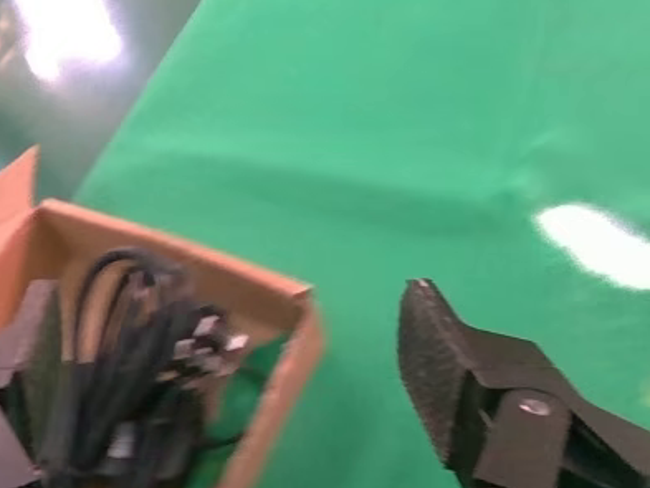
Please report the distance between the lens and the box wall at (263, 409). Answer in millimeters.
about 340 millimeters

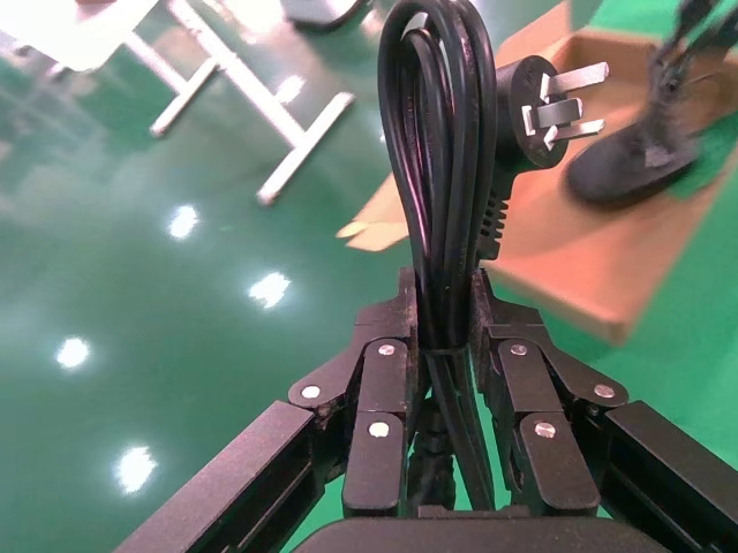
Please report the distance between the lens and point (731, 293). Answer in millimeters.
about 344 millimeters

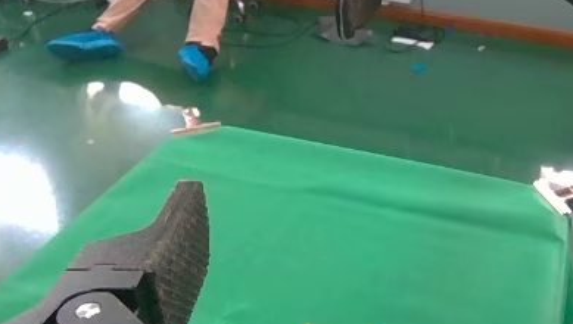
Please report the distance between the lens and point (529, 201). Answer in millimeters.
about 815 millimeters

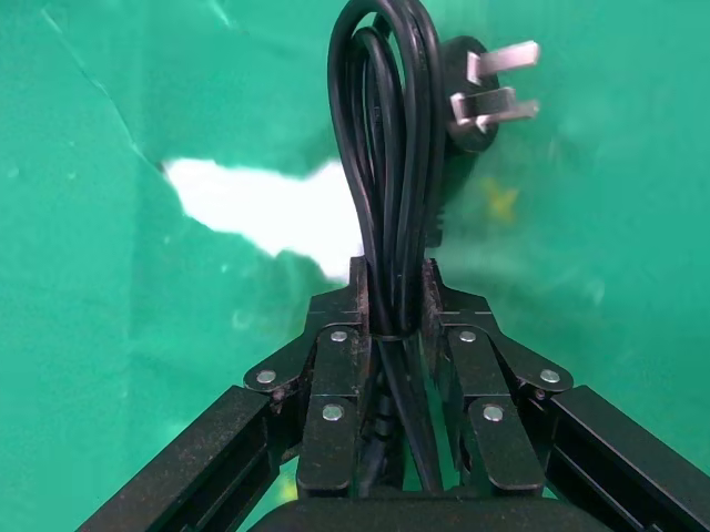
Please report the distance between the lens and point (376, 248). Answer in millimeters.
about 150 millimeters

